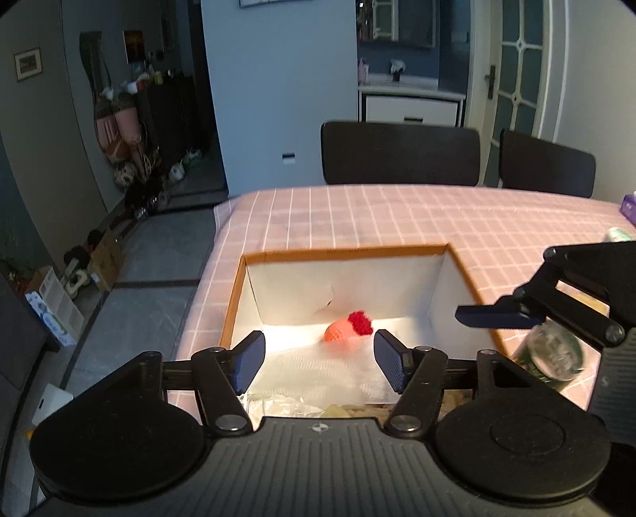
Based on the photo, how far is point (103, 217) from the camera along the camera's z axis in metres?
1.88

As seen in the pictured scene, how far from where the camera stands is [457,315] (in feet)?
0.49

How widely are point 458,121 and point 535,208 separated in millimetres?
1460

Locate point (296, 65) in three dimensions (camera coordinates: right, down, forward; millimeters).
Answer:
(-149, -1158, 1444)

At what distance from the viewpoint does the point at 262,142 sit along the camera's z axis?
69.04 inches

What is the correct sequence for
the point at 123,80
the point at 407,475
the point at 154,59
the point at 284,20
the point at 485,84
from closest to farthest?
the point at 407,475
the point at 284,20
the point at 485,84
the point at 123,80
the point at 154,59

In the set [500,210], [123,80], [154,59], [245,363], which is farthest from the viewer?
[154,59]

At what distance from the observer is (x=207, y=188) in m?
2.28

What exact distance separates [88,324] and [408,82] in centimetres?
269.7

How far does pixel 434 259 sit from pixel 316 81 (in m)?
1.64

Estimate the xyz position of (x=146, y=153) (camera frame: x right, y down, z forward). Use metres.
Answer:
(-1.560, -0.998, 2.176)

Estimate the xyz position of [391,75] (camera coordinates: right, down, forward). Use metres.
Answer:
(0.532, -1.465, 1.915)

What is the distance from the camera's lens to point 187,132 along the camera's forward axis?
9.072 feet

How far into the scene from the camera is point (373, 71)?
74.69 inches

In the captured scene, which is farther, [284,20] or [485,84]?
[485,84]

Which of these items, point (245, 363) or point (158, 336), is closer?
point (245, 363)

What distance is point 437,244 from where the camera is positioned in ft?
0.93

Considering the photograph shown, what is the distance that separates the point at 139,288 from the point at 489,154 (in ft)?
7.41

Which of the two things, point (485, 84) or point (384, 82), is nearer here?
point (485, 84)

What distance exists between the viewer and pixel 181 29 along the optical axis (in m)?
2.48

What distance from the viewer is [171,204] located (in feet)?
6.93

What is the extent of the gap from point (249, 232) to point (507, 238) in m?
0.49

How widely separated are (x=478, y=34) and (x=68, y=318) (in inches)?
112.72
